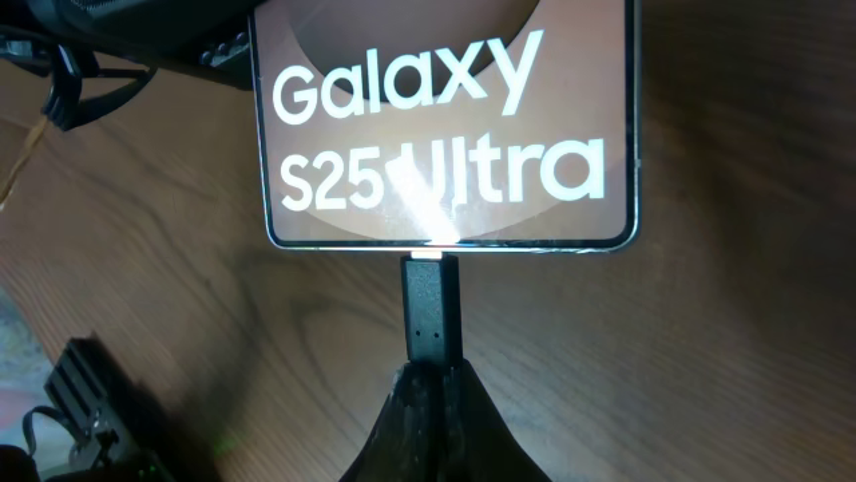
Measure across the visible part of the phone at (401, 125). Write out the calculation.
True span ≈ 7.5 cm
Endpoints: (258, 125), (637, 125)
Span in pixels = 637 − 258 = 379 px
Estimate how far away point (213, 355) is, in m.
0.394
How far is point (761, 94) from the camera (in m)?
0.253
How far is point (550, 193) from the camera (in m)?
0.074
